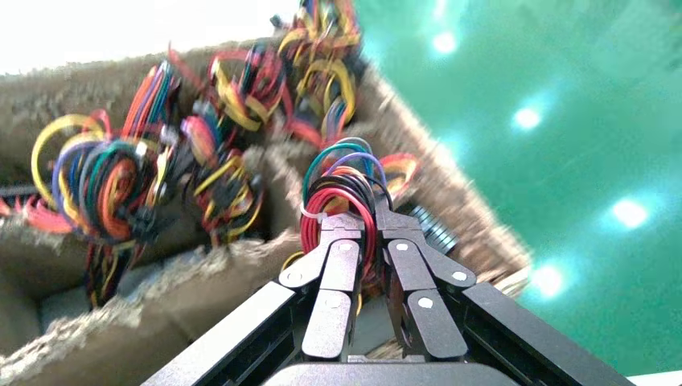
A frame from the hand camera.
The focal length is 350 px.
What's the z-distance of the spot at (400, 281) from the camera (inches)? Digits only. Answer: 3.8
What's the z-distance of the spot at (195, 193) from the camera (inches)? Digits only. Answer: 8.3
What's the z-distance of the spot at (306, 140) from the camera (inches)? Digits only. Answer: 10.3
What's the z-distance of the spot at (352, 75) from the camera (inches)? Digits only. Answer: 10.8
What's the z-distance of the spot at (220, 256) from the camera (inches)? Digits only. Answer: 8.1
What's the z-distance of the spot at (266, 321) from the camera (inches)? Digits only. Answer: 3.3
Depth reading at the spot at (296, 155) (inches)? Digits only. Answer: 10.0
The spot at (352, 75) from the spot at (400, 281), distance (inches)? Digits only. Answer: 8.4
